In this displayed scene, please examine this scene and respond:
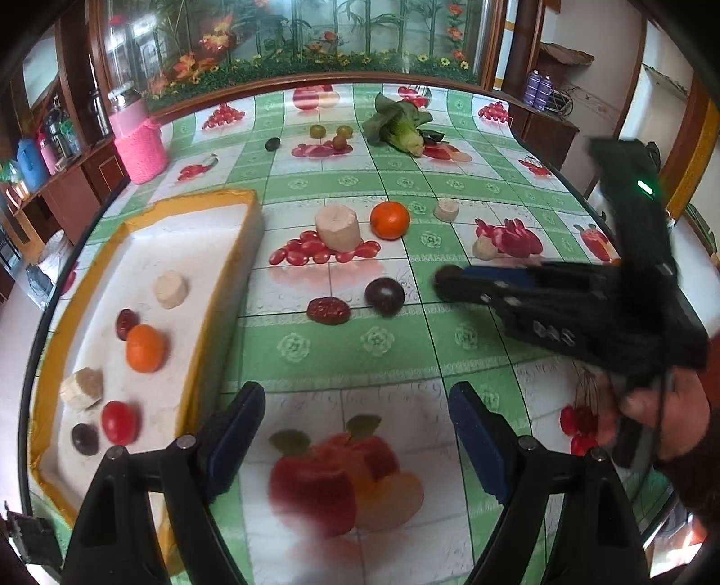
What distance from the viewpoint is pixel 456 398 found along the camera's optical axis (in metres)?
0.107

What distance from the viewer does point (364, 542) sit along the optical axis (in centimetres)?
11.8

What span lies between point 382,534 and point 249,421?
0.355 ft

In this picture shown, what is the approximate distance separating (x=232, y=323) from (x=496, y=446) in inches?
7.00

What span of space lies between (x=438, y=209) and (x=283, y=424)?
23.5 cm

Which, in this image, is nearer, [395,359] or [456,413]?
[456,413]

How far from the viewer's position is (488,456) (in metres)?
0.072

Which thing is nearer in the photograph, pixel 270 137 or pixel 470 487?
pixel 470 487

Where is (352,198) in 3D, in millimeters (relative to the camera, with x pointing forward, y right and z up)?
(278, -4, 119)

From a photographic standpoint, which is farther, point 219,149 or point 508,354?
point 219,149

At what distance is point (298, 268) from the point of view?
0.224m

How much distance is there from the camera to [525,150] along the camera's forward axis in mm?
418

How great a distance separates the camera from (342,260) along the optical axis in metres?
0.229

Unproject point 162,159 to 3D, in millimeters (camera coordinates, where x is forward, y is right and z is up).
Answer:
(331, -327, 255)

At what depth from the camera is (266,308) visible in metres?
0.202

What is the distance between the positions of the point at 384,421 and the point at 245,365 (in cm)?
9.9

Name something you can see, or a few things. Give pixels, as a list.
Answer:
- tomato [118, 420]
- yellow-edged tray [216, 288]

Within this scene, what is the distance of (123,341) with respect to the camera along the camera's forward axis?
17.3 cm
